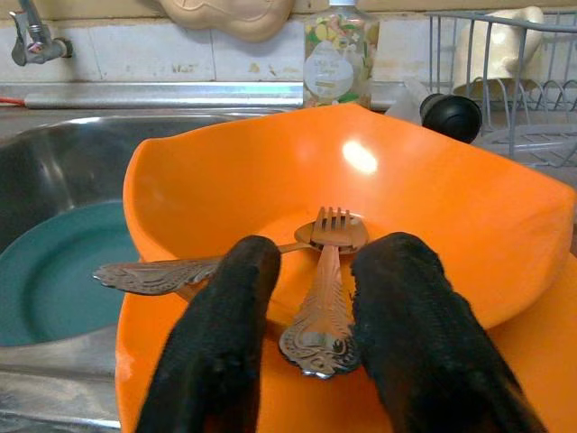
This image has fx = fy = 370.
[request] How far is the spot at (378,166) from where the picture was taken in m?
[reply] ~0.243 m
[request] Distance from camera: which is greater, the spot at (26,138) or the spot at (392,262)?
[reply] the spot at (26,138)
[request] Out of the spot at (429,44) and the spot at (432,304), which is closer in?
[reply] the spot at (432,304)
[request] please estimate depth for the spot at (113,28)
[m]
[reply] ~0.537 m
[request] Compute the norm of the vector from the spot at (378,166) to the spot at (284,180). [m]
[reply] ~0.064 m
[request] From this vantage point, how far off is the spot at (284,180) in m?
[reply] ~0.246 m
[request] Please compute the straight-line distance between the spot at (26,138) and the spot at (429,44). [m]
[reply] ~0.551 m
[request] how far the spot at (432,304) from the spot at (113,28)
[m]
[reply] ~0.623 m
